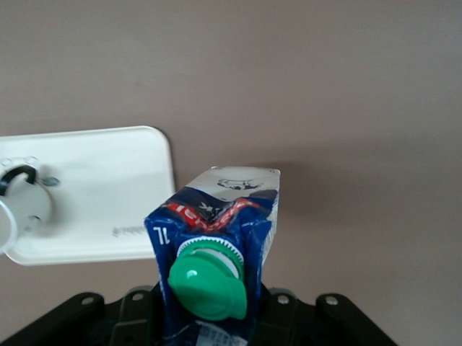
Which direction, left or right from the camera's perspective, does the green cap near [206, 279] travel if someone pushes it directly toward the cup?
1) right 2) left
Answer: 2
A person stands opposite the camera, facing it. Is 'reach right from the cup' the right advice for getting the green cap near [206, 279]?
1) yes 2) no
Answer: 2
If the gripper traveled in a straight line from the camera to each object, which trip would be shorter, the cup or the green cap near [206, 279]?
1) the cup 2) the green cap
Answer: 2
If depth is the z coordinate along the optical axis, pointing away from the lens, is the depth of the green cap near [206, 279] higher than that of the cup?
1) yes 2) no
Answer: 2
